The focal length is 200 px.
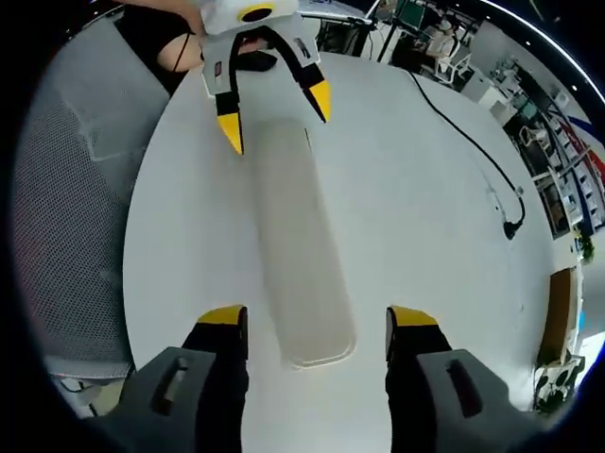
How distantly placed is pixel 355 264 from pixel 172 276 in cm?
17.7

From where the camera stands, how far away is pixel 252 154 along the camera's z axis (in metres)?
0.22

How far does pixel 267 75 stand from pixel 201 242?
1.045 feet

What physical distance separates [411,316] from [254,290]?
0.416ft

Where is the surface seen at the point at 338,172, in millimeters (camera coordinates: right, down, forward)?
(30, -56, 225)

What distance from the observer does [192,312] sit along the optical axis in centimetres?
14.1

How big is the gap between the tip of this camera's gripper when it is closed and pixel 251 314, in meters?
0.07

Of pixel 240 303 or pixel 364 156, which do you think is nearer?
pixel 240 303

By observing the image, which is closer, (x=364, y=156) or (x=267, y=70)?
(x=364, y=156)

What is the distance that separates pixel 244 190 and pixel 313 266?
0.340 ft

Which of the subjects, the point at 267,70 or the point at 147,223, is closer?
the point at 147,223

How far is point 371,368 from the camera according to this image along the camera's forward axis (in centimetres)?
14.6

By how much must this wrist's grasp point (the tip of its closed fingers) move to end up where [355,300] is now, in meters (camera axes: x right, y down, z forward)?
(0.028, 0.018, 0.043)

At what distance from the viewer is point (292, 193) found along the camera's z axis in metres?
0.20

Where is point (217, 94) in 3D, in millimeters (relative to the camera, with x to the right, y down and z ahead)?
(-87, -116, 142)

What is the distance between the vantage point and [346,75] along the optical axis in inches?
13.39

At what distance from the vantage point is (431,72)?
1.52m

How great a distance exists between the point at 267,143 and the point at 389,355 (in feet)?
0.77

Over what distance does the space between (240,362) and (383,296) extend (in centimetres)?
14.9

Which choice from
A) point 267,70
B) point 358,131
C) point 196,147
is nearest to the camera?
point 196,147

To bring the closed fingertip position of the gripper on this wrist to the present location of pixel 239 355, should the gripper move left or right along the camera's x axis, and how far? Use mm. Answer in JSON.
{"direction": "left", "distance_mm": 42}

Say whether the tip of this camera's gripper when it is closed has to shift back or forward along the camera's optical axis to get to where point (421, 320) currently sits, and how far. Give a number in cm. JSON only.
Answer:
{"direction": "back", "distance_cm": 4.9}

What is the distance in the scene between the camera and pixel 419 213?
222 mm

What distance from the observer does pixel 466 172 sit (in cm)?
28.5

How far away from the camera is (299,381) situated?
0.13 meters

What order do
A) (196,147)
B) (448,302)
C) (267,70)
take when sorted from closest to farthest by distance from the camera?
(448,302), (196,147), (267,70)

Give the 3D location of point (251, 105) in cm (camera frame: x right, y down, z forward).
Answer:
(-9.0, -17.2, 25.2)
